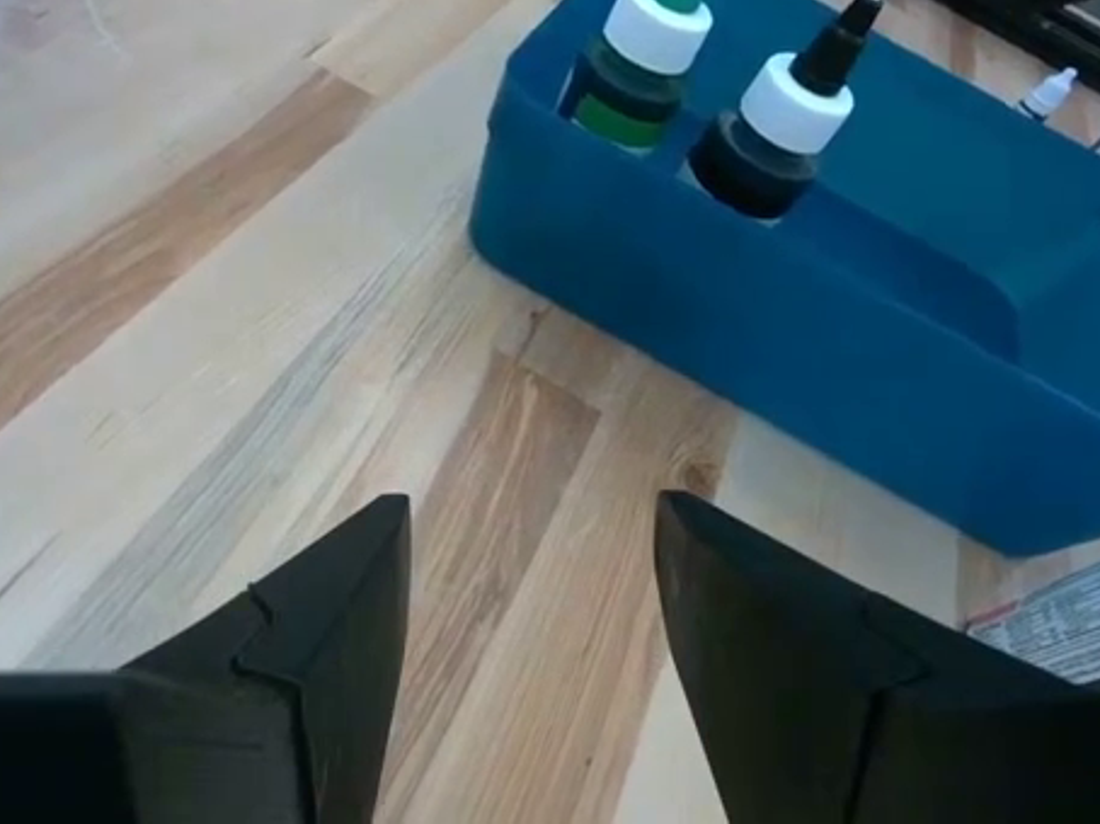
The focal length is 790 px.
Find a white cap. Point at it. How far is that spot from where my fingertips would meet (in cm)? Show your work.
Where the fingertips would meet: at (541, 532), depth ≈ 11.0 cm
White cap: at (652, 35), depth ≈ 21.2 cm
Forward = object depth - fingertip depth = 21.2 - 11.0 = 10.2 cm
Right of the fingertips ≈ 4.0 cm
Down from the fingertips ≈ -11.7 cm
Distance = √(forward² + right² + down²) = √(10.2² + 4.0² + (-11.7)²) = 16.0 cm
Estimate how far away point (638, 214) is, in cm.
23.4
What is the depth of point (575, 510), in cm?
23.2
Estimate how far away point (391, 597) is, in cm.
9.0
